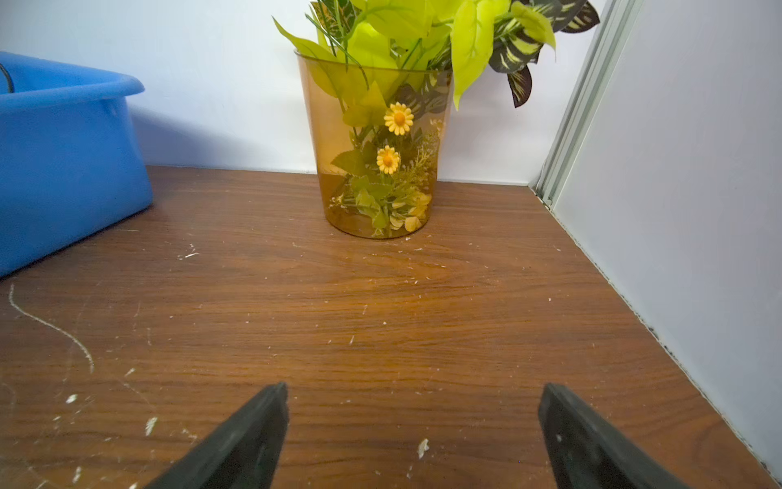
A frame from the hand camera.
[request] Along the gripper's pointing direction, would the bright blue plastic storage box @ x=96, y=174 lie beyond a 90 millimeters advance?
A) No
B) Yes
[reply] B)
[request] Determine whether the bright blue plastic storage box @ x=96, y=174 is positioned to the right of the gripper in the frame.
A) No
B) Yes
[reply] A)
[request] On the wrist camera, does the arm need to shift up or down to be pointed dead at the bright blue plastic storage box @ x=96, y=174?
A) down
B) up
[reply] B)
